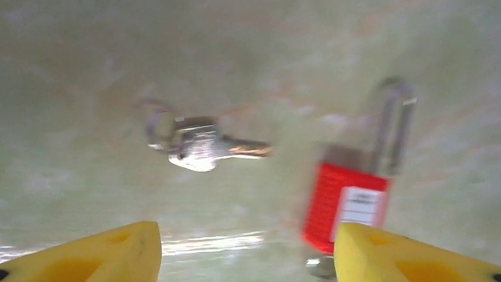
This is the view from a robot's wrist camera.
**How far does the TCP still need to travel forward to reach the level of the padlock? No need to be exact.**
7 centimetres more.

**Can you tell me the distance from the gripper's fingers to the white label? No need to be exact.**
approx 11 centimetres

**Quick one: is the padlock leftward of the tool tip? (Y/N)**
N

